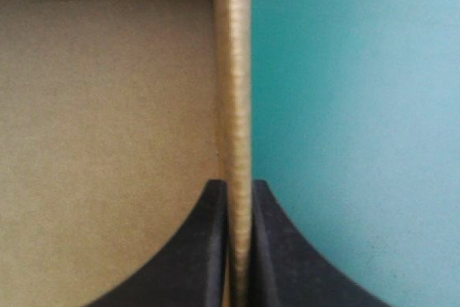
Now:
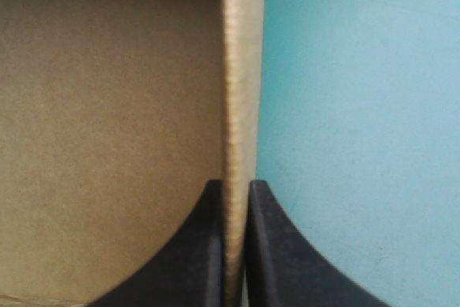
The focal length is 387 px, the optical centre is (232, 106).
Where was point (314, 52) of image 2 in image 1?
[311, 70]
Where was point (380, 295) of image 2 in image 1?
[372, 290]
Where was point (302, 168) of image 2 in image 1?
[300, 176]
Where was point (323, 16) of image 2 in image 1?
[318, 36]
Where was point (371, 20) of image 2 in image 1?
[363, 35]
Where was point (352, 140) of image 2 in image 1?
[345, 148]
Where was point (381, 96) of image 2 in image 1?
[373, 105]
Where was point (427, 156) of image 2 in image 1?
[417, 158]
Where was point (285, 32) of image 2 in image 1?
[285, 54]
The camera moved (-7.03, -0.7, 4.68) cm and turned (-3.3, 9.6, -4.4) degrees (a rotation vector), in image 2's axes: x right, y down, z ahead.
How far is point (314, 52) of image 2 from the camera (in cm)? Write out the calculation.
Same point in image 1: (311, 70)
Lens distortion: small
With the camera's turn undone = (311, 70) rotated by (3.3, -9.6, 4.4) degrees = (249, 52)
Shift in x = 249 − 314 = -65 px
Pixels from centre = 249 − 232 = 17 px
Depth = (focal length × move right − pixels from centre × move ahead) ÷ shift = (387 × (-7.03) − 17 × 4.68) ÷ (-65) = (-2720.61 − 79.56) ÷ (-65) = -2800.17 ÷ (-65) = 43.1 cm
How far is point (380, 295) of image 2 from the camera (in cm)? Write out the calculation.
Same point in image 1: (372, 290)
Lens distortion: small
With the camera's turn undone = (372, 290) rotated by (3.3, -9.6, 4.4) degrees = (287, 264)
Shift in x = 287 − 380 = -93 px
Pixels from centre = 287 − 232 = 55 px
Depth = (focal length × move right − pixels from centre × move ahead) ÷ shift = (387 × (-7.03) − 55 × 4.68) ÷ (-93) = (-2720.61 − 257.4) ÷ (-93) = -2978.01 ÷ (-93) = 32.0 cm
